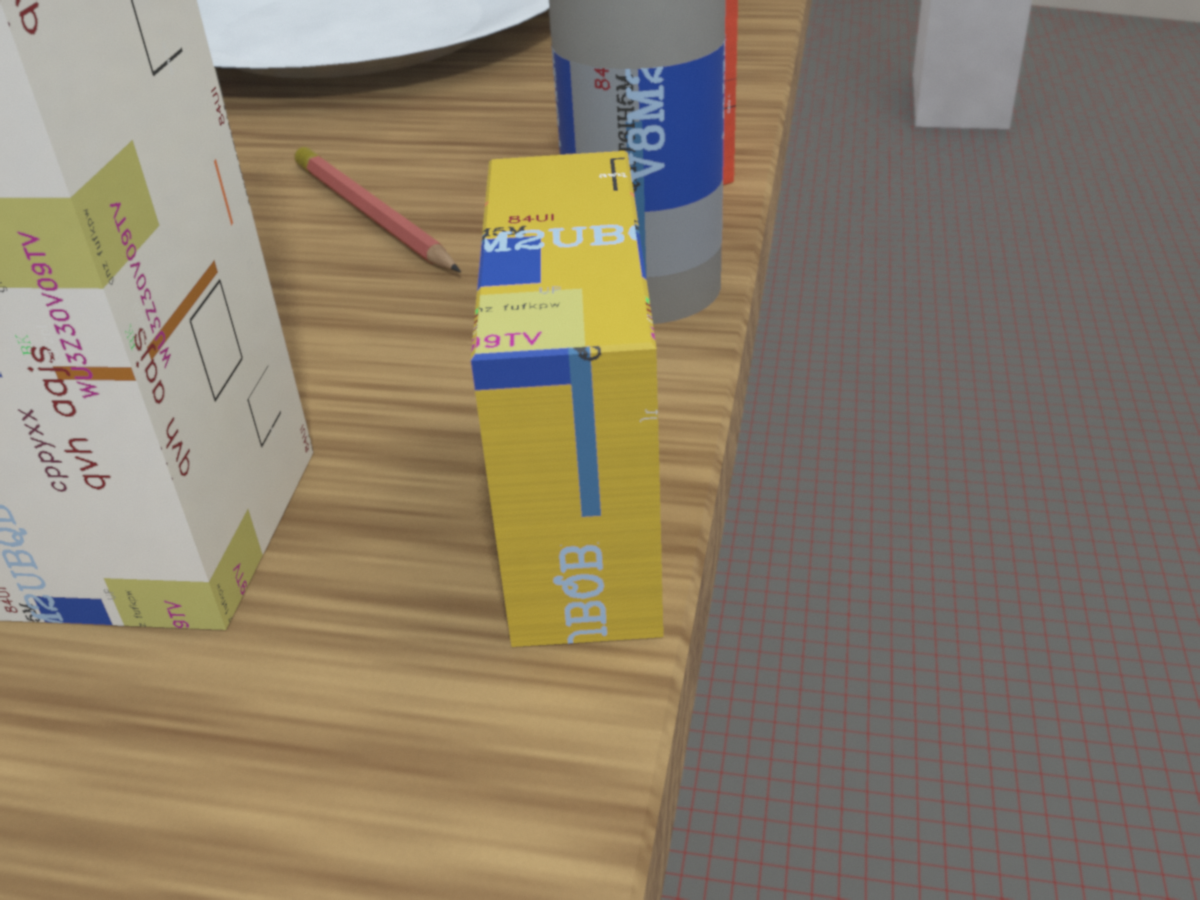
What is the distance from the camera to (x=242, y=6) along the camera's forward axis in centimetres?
56.9

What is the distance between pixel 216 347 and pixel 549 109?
0.262 m

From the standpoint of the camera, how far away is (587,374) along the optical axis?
0.187 metres

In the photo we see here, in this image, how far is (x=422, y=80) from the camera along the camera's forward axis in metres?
0.488

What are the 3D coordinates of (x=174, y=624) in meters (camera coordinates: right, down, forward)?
(-0.087, 0.036, 0.234)

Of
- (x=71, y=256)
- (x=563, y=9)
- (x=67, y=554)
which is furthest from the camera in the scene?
(x=563, y=9)

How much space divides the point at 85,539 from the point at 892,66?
7.940 ft

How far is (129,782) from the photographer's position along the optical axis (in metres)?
0.205

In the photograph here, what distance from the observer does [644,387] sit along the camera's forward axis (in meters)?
0.189

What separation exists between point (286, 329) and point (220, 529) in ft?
0.368

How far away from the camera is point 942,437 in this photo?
1.378m

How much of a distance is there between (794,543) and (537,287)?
1073mm

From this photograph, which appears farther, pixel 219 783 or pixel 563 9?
pixel 563 9

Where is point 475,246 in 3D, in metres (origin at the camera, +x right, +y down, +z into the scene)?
(-0.040, -0.065, 0.364)

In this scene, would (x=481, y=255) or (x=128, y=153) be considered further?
(x=481, y=255)

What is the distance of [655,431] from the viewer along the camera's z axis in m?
0.195

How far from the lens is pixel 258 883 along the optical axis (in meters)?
0.188

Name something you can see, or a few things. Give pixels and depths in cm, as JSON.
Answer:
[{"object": "pencil", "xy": [375, 209], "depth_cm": 37.5}]
